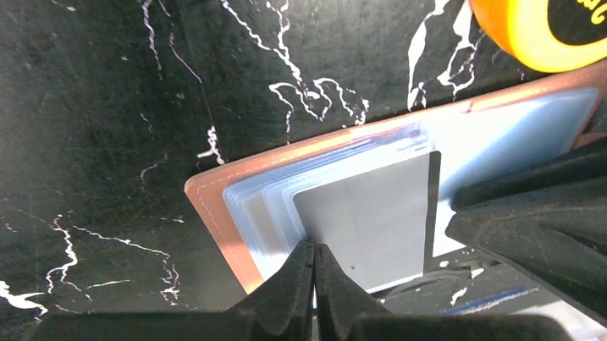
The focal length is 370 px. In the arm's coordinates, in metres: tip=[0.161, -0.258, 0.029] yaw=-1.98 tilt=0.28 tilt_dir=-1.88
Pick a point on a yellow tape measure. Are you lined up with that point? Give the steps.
Yellow tape measure: pixel (558, 34)
Spot straight below the gripper: (303, 223)
Offset right in the picture ≈ 0.061 m
Offset up in the picture ≈ 0.084 m
Picture right, in the arm's axes = (cos(yaw), sin(yaw)) = (cos(-1.98), sin(-1.98)) = (-0.398, -0.917)
Picture up, in the arm's axes = (-sin(yaw), cos(yaw)) = (0.917, -0.398)
Move = offset right × picture right + offset up × picture up = 0.061 × (-0.398, -0.917) + 0.084 × (0.917, -0.398) = (0.053, -0.089) m
Target = tip + move = (0.161, -0.258) + (0.053, -0.089) = (0.214, -0.347) m
Length of the move = √(0.053² + (-0.089)²) = 0.104 m
Lined up (within 0.02 m)? 0.104 ≥ 0.02, so no
